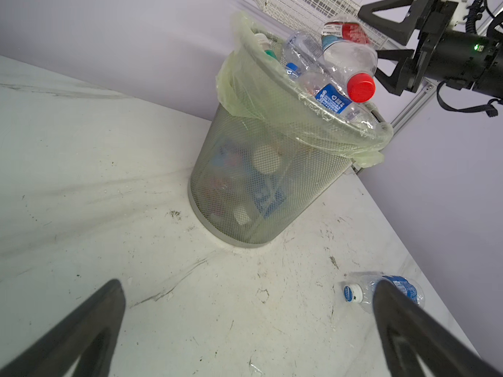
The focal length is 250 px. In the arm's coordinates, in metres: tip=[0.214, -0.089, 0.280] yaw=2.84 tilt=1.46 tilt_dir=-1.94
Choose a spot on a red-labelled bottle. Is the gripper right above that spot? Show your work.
Red-labelled bottle: pixel (347, 48)
Going straight down, the gripper lands: below the picture
Offset right in the picture ≈ 0.108 m
Offset up in the picture ≈ 0.304 m
Picture right, in the arm's axes = (cos(yaw), sin(yaw)) = (cos(2.84), sin(2.84)) = (-0.955, 0.297)
Picture up, in the arm's axes = (-sin(yaw), cos(yaw)) = (-0.297, -0.955)
Move = offset right × picture right + offset up × picture up = 0.108 × (-0.955, 0.297) + 0.304 × (-0.297, -0.955) = (-0.193, -0.258) m
New position = tip + move = (0.214, -0.089) + (-0.193, -0.258) = (0.021, -0.347) m
Length of the move = √((-0.193)² + (-0.258)²) = 0.322 m
Lined up (within 0.02 m)? 0.322 ≥ 0.02, so no
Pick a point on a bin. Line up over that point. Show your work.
Bin: pixel (267, 185)
Going straight down, the gripper lands: below the picture
Offset right in the picture ≈ 0.089 m
Offset up in the picture ≈ 0.226 m
Picture right, in the arm's axes = (cos(yaw), sin(yaw)) = (cos(2.84), sin(2.84)) = (-0.955, 0.297)
Picture up, in the arm's axes = (-sin(yaw), cos(yaw)) = (-0.297, -0.955)
Move = offset right × picture right + offset up × picture up = 0.089 × (-0.955, 0.297) + 0.226 × (-0.297, -0.955) = (-0.152, -0.189) m
New position = tip + move = (0.214, -0.089) + (-0.152, -0.189) = (0.062, -0.278) m
Length of the move = √((-0.152)² + (-0.189)²) = 0.243 m
Lined up before moving (within 0.02 m)? 0.243 ≥ 0.02, so no
